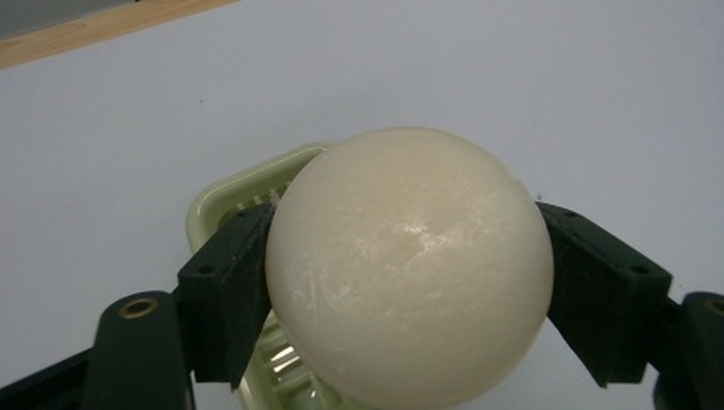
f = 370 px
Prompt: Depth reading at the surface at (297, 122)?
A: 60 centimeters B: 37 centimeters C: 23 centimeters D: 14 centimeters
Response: C

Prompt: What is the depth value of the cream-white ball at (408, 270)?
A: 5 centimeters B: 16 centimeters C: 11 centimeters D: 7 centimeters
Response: D

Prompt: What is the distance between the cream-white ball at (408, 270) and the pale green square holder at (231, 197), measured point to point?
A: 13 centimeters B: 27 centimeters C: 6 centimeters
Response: A

